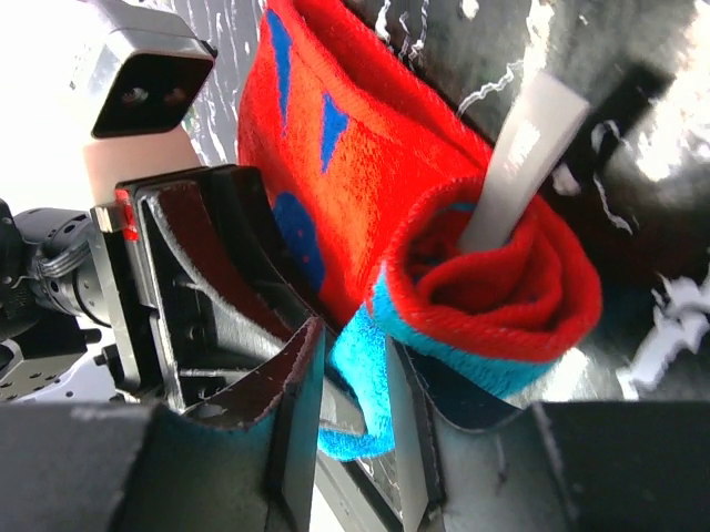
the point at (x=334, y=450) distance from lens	184 millimeters.
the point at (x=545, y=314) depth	97 millimeters.
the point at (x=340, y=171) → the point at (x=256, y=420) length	103 millimeters.
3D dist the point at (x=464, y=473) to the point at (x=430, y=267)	62 millimeters.
